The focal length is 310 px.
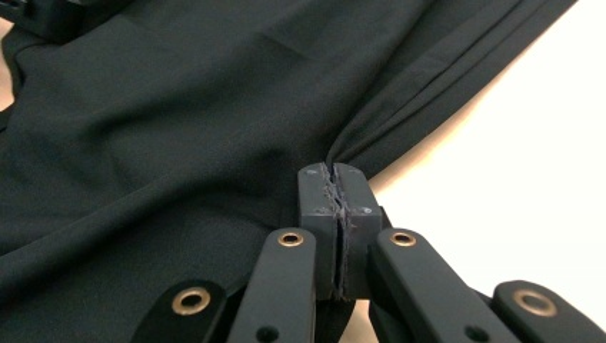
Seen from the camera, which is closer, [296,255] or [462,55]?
[296,255]

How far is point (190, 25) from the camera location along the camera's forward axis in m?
0.187

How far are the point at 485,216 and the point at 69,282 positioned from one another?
0.162 meters

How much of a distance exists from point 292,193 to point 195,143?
0.178 feet

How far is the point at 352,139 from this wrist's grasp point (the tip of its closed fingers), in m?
0.028

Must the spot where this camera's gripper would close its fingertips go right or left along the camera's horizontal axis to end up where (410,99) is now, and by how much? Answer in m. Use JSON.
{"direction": "right", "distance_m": 0.037}

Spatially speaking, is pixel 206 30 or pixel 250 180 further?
pixel 206 30

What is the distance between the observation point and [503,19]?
15.1cm

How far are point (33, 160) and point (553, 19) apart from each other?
26.9 cm

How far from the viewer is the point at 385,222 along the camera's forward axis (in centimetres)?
8.4

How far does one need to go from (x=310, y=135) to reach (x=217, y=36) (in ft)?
0.318

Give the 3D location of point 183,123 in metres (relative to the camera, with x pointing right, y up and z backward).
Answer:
(-0.058, 0.024, -0.153)

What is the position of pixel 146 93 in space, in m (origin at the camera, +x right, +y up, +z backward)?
(-0.078, 0.040, -0.155)

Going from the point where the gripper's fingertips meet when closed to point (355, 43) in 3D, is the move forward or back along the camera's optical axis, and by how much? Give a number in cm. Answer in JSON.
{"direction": "forward", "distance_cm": 4.2}

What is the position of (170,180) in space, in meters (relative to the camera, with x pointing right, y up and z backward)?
(-0.051, -0.003, -0.120)

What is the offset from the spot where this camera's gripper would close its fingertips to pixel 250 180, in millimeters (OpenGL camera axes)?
(-29, 5, -9)

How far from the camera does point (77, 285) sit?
0.114 metres

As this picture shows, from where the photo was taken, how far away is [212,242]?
0.116 meters

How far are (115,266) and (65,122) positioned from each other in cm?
8.9

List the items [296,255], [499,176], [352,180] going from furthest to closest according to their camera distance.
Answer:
[499,176], [352,180], [296,255]

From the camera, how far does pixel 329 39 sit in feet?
0.539

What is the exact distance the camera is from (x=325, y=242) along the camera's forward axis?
0.080m

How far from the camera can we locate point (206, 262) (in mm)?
111

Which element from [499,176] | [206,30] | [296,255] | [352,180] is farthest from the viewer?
[206,30]

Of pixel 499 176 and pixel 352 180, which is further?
pixel 499 176

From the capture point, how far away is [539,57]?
14.4cm

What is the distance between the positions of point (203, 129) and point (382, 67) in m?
0.090
